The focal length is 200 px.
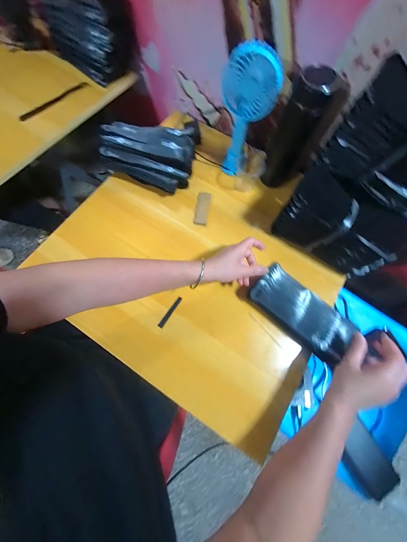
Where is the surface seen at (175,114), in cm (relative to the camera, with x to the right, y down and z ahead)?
(-8.1, -44.9, 57.1)

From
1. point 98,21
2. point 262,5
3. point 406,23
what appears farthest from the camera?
point 98,21

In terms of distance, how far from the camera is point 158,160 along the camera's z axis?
0.444m

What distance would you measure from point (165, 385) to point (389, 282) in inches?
37.34

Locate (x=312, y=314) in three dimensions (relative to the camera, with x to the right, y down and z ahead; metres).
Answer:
(0.203, 0.082, 0.370)

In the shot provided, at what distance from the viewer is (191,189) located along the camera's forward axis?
48.6 centimetres

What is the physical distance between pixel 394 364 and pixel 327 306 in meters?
0.120

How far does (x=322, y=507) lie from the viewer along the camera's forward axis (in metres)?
0.245

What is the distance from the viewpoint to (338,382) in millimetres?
305

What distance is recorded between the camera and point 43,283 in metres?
0.254

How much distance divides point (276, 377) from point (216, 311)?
0.164 metres

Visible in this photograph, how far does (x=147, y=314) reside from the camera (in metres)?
0.397

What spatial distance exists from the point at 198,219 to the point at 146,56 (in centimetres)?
49.2

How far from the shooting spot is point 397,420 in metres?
0.456

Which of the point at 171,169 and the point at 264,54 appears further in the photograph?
the point at 171,169

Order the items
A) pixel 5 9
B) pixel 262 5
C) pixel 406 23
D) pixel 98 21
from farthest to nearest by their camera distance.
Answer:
pixel 5 9
pixel 98 21
pixel 262 5
pixel 406 23

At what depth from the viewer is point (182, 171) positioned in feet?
1.483

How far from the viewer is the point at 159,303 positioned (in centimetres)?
40.4

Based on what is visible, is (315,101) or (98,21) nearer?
(315,101)

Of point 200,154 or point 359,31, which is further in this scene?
point 200,154

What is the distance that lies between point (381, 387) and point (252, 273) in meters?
0.240

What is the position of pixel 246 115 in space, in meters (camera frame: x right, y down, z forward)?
(0.090, -0.322, 0.410)

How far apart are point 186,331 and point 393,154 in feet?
1.569
